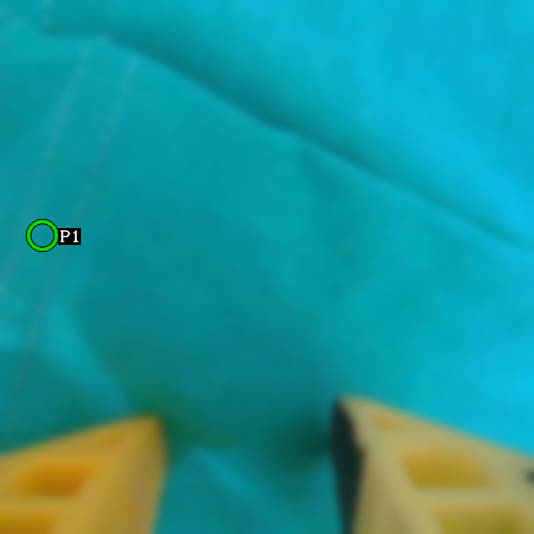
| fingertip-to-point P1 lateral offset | 3 centimetres left |
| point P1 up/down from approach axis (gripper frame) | 4 centimetres up |
